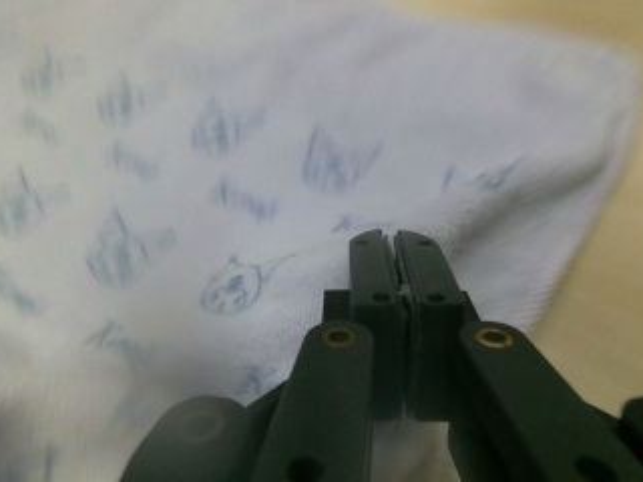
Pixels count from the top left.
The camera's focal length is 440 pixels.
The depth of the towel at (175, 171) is 0.193 metres.
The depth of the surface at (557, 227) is 0.122 metres.
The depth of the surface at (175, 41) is 0.227 metres.
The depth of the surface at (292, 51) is 0.201 metres.
